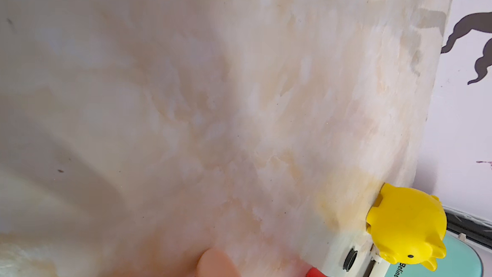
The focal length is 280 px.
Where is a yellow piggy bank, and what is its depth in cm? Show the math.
Location: (407, 213)
Edges: (401, 262), (415, 189)
Apparent span = √((415 - 401)² + (262 - 189)²) = 74 px
Real span ≈ 11.0 cm
Depth = focal length · real span / apparent span = 280 · 11.0 / 74 = 41.6 cm
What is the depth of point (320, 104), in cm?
20.8
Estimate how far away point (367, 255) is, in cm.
61.2
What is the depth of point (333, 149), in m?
0.26
